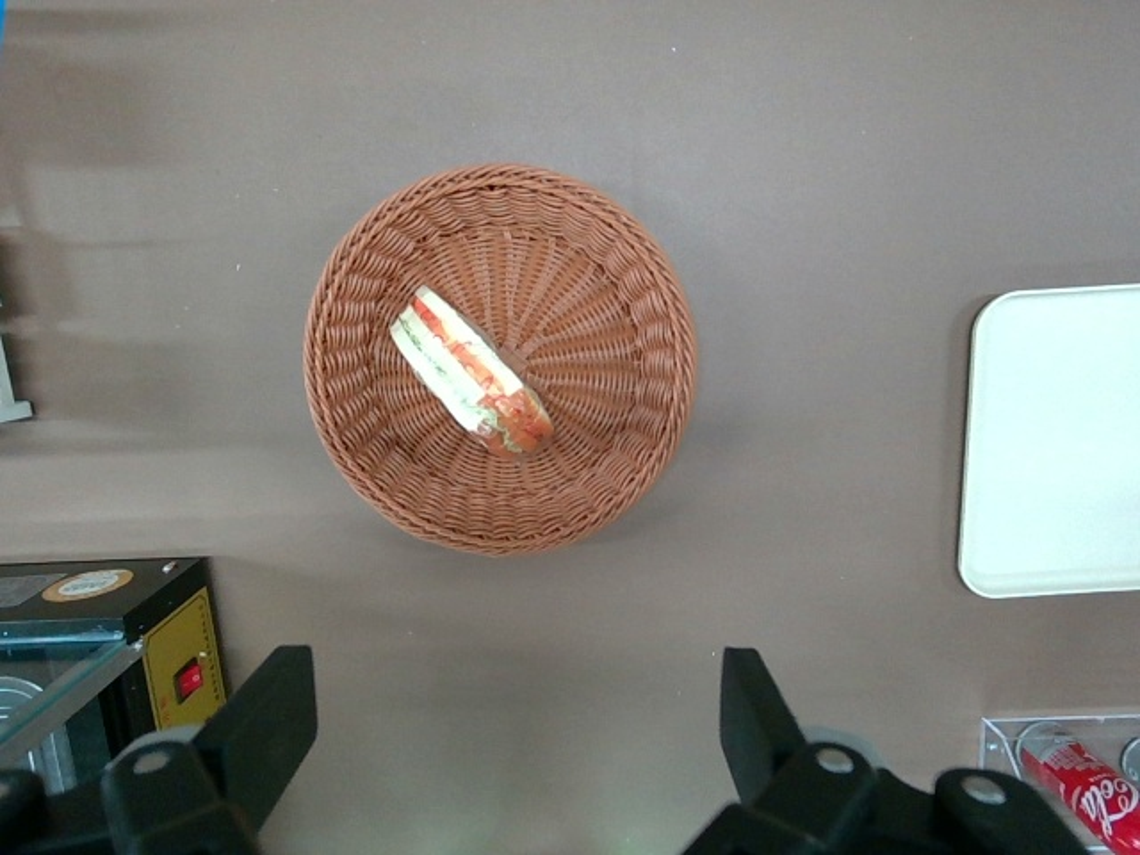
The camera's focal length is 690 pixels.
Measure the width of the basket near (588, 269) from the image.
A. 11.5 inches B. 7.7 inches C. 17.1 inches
A.
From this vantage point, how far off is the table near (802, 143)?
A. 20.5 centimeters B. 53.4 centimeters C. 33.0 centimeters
B.
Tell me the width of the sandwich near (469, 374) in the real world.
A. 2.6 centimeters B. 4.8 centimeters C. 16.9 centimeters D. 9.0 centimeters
B.
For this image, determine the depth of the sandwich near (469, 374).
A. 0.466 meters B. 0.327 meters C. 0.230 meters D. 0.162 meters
A.
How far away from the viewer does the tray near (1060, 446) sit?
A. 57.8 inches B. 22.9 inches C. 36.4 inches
B.
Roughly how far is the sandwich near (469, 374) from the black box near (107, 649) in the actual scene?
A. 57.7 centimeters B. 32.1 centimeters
B.
